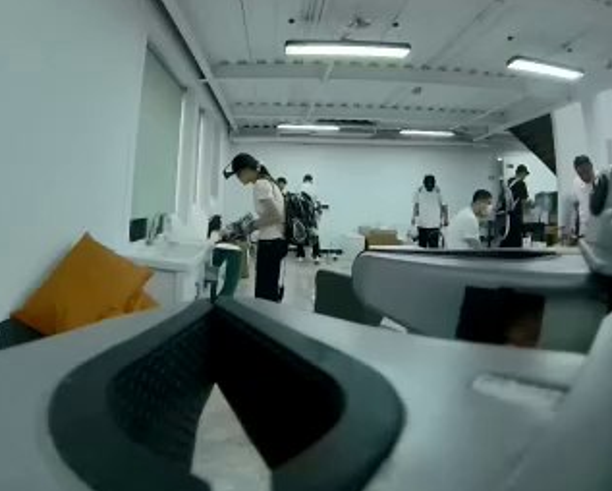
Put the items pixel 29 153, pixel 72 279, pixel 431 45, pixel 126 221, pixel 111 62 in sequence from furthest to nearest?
1. pixel 431 45
2. pixel 126 221
3. pixel 111 62
4. pixel 72 279
5. pixel 29 153

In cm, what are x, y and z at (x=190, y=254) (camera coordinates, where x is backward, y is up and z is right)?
(-206.3, -9.1, -83.1)

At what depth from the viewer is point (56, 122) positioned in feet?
2.757

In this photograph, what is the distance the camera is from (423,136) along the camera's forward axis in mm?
5133

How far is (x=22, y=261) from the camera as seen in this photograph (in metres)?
0.795

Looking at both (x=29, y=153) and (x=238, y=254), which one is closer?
(x=29, y=153)

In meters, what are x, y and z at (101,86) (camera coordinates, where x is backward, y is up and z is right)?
(-1.101, 0.809, -1.041)

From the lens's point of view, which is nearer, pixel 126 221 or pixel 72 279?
pixel 72 279

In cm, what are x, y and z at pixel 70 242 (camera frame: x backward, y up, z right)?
(-109.3, -5.1, -107.9)

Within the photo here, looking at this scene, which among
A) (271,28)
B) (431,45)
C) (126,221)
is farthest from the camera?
(431,45)

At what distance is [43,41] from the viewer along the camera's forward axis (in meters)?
0.625

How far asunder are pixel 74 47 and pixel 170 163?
200.7cm

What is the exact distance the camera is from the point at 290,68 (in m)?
3.087

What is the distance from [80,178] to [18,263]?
530 mm

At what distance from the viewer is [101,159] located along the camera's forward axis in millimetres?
1251

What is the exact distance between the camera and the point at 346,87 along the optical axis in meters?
3.870

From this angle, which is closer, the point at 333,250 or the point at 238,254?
the point at 238,254

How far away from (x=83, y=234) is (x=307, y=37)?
107.86 inches

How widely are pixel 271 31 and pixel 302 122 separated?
2.118 m

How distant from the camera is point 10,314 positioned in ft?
2.502

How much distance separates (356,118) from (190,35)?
10.437 ft

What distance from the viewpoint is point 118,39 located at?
1.159 m

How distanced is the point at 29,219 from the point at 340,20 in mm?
2851
